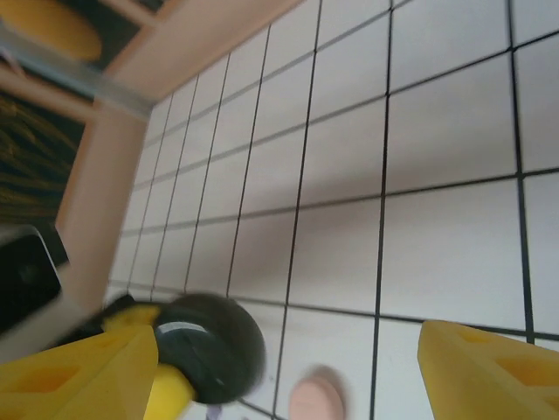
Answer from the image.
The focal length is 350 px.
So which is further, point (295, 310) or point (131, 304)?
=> point (295, 310)
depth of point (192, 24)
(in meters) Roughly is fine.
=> about 0.58 m
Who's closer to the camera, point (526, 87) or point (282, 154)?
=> point (526, 87)
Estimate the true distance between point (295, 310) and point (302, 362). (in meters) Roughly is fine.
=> about 0.05 m
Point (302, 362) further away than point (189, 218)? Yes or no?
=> no
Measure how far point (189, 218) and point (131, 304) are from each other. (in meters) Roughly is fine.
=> about 0.34 m
